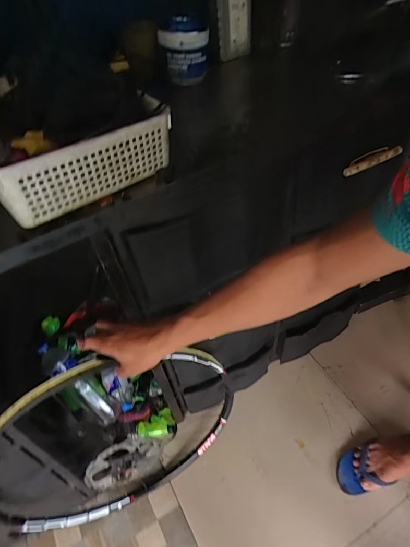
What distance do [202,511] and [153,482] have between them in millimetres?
158

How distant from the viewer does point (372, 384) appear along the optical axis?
1123 millimetres

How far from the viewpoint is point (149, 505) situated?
3.159 ft

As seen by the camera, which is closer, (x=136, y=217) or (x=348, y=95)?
(x=136, y=217)

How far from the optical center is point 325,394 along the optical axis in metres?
1.117

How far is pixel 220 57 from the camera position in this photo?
0.780 metres

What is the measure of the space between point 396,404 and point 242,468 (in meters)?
0.517

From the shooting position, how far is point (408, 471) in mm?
920

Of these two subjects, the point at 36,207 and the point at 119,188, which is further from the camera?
the point at 119,188

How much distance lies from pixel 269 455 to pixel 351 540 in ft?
0.887

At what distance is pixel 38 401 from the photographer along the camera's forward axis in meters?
0.603

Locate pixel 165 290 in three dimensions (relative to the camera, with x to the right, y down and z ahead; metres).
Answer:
(-0.073, 0.032, 0.633)

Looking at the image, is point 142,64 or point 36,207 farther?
point 142,64

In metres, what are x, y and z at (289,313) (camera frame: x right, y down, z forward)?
(0.112, 0.054, 0.457)

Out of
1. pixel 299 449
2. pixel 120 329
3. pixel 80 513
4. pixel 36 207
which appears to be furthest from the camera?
pixel 299 449

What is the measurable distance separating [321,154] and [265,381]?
77.3 centimetres

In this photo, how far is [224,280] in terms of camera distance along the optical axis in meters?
0.681

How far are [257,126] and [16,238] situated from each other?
0.426 meters

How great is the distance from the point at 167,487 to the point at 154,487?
4.0 centimetres

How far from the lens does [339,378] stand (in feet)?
3.764

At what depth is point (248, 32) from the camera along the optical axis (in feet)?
2.545

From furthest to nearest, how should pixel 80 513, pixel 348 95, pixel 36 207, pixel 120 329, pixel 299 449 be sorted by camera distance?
pixel 299 449 → pixel 80 513 → pixel 348 95 → pixel 120 329 → pixel 36 207

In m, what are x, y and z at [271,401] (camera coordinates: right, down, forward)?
(0.215, 0.415, 1.113)
